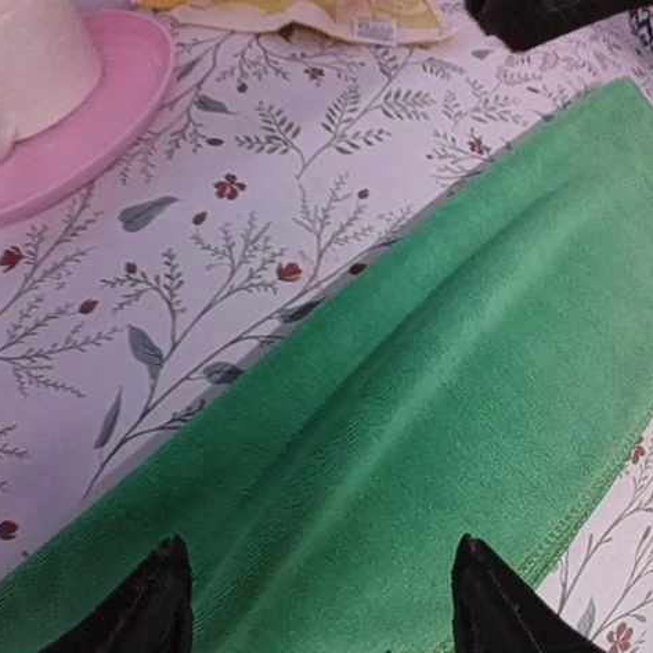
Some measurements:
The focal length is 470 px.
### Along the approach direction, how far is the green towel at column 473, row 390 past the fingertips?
Approximately 3.7in.

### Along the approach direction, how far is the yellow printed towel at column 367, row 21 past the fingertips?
Approximately 11.5in.

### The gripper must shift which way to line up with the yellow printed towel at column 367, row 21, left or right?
Easy: right.

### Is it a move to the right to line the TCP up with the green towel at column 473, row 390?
Yep.

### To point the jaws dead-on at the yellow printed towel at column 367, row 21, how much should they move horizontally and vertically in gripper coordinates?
Go 1.2in to the right and 6.3in up.

